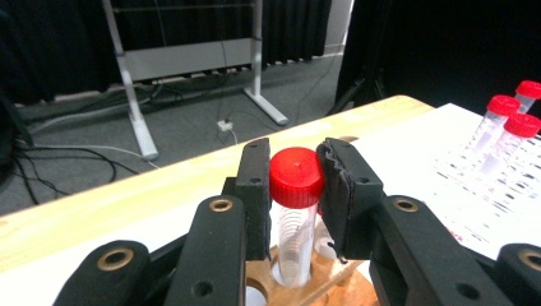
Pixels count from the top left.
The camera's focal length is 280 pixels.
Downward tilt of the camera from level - 31°
